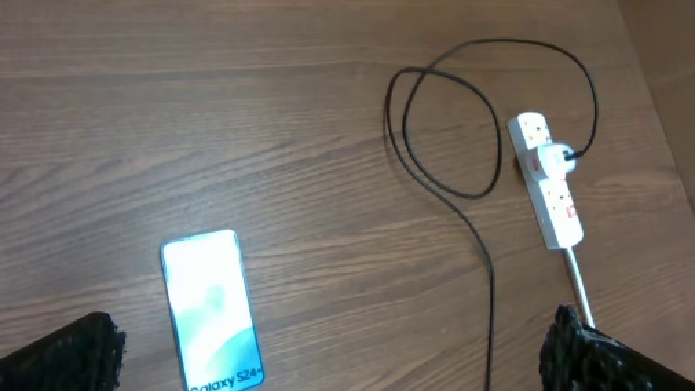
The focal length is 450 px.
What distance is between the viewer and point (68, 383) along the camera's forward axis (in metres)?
0.08

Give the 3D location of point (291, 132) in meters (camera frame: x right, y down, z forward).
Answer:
(-0.067, -0.075, 0.530)

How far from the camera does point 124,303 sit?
41.8 cm

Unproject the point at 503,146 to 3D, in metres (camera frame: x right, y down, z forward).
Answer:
(0.235, -0.074, 0.679)

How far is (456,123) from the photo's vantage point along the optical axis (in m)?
0.65

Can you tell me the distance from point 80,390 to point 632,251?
858mm

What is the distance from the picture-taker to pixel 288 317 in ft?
1.58

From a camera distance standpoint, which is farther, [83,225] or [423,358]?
[423,358]

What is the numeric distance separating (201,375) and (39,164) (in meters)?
0.25

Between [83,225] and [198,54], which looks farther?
[198,54]

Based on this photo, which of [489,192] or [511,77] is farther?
[511,77]

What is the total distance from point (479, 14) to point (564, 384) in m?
0.73

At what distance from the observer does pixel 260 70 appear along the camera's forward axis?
20.88 inches

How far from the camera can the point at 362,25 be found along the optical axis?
0.61 metres

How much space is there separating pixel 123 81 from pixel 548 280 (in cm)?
61.5

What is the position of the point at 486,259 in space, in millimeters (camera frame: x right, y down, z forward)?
(189, 87, 618)

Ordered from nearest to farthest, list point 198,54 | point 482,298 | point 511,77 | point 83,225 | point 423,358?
point 83,225
point 198,54
point 423,358
point 482,298
point 511,77

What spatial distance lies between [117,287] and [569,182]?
26.08 inches

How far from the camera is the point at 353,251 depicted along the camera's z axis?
20.99 inches

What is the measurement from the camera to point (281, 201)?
507mm

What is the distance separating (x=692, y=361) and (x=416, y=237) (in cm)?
57.2

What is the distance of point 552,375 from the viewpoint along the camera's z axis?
0.10 m

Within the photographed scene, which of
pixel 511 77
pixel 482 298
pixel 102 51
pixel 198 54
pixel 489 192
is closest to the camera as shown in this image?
pixel 102 51
